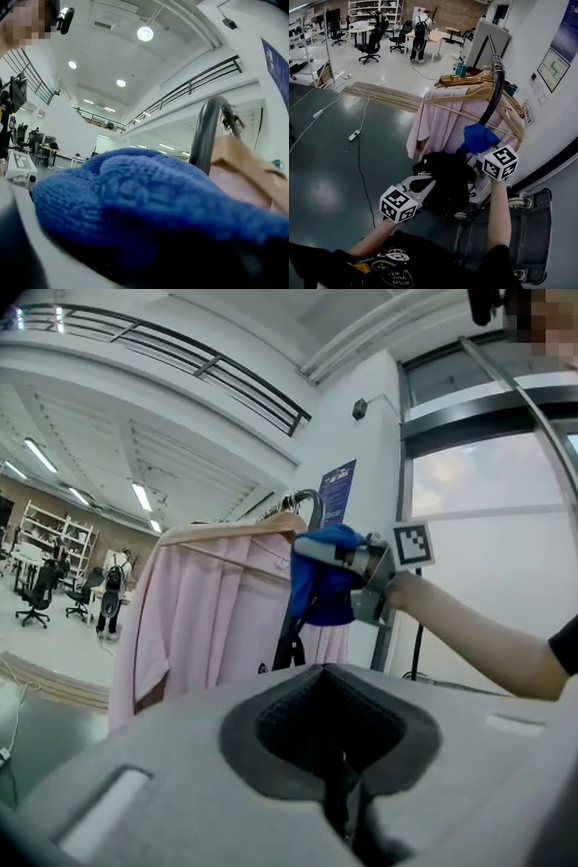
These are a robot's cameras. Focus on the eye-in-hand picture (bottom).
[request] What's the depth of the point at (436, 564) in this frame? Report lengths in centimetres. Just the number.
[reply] 74.1
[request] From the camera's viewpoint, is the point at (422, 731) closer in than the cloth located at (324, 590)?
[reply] Yep
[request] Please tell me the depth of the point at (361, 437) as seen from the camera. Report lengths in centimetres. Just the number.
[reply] 94.8
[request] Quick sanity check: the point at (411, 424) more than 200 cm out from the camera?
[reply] Nope
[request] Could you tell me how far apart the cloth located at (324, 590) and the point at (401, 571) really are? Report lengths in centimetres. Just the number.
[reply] 11.0
